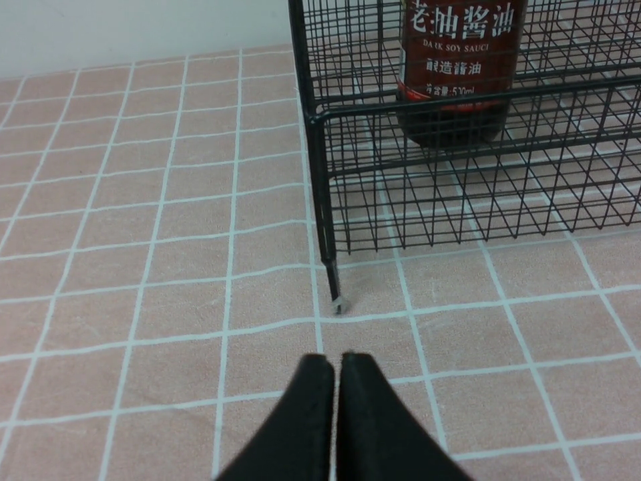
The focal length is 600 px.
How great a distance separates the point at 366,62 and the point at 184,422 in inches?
14.63

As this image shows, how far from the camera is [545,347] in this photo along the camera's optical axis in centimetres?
29.5

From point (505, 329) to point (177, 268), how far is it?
0.186 m

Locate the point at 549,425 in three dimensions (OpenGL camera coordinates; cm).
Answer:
(10.0, -8.1, -26.3)

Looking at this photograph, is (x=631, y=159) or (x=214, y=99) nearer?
(x=631, y=159)

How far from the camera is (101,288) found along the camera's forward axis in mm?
346

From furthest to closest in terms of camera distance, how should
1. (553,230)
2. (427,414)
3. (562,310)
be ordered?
(553,230)
(562,310)
(427,414)

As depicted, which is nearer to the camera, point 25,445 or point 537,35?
point 25,445

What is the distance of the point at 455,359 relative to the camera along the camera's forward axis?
293mm

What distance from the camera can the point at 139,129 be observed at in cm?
48.2

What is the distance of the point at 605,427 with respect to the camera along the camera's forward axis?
0.854 ft

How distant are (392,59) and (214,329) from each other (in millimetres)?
329

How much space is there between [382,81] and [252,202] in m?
0.177

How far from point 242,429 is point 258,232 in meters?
0.139

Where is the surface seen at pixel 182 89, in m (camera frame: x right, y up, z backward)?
(-0.121, 0.133, -0.533)

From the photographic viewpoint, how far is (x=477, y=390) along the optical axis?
0.914ft

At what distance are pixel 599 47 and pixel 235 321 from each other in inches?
15.16

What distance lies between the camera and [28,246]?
0.379m

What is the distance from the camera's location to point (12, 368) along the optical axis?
30.5 centimetres

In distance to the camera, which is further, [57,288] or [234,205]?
[234,205]

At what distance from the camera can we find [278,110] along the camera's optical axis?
1.617ft

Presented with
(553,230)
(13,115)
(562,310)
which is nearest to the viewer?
(562,310)

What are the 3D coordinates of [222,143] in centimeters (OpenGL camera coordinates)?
(-7.4, 7.4, -46.0)
